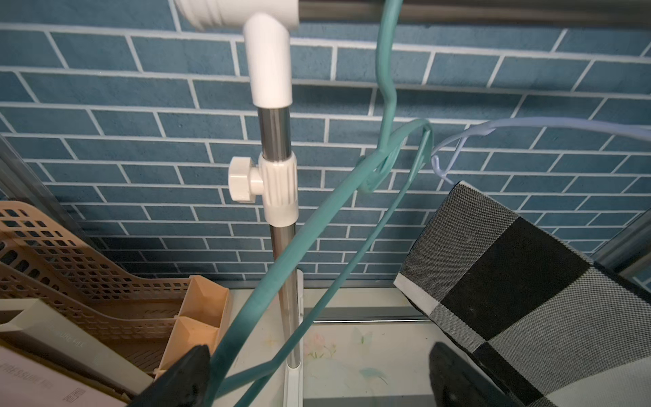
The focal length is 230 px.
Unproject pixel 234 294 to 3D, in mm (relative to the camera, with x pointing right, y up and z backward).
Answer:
(-197, -166, -534)

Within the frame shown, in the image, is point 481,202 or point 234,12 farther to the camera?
point 481,202

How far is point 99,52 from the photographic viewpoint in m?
0.28

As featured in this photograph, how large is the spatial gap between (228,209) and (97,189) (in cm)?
23.0

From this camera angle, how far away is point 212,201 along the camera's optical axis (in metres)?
0.43

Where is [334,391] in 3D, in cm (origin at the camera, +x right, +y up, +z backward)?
(3.0, -29.5, -41.6)

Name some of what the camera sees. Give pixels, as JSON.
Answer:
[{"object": "green hanger", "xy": [282, 260]}]

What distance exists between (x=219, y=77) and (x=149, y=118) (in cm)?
12.7

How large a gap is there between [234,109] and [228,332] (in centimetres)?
31.8

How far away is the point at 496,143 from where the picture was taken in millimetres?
373

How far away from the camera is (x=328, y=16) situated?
0.10m

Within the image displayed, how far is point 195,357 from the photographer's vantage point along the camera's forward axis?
0.278ft

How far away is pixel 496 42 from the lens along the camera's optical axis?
0.930 ft

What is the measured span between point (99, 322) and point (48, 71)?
0.37m

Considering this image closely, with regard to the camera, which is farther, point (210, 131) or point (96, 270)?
point (96, 270)

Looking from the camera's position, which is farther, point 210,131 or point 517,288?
point 210,131

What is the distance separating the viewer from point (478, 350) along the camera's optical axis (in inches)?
12.95

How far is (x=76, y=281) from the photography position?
441mm
